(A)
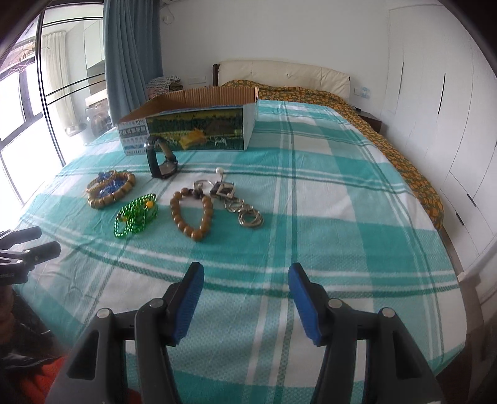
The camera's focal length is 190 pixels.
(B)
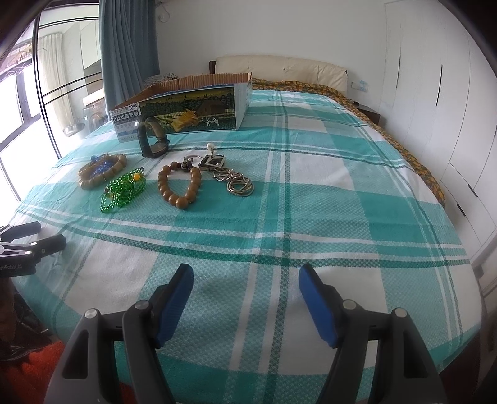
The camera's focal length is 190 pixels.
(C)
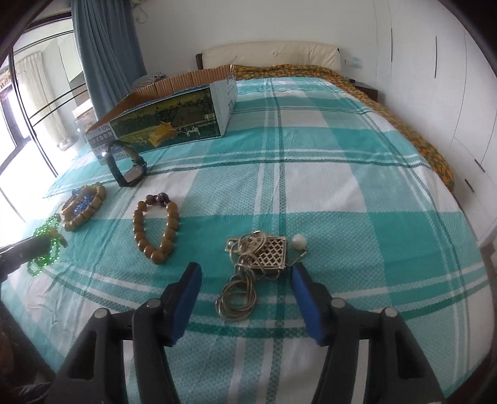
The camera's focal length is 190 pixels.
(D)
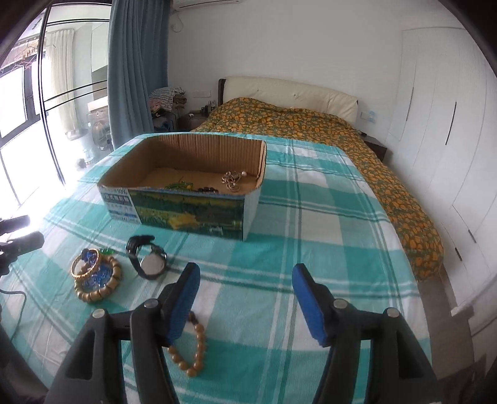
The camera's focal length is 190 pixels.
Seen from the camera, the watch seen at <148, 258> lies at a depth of 245 mm.
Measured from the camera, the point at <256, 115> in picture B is 376 mm away.
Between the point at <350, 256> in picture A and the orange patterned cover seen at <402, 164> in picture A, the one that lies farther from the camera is the orange patterned cover seen at <402, 164> in picture A.
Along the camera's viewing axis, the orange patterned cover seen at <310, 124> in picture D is 1793 mm out.
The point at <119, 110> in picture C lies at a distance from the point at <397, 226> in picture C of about 564 mm.
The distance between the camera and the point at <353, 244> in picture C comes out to 128 mm.
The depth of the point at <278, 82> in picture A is 1848 mm.
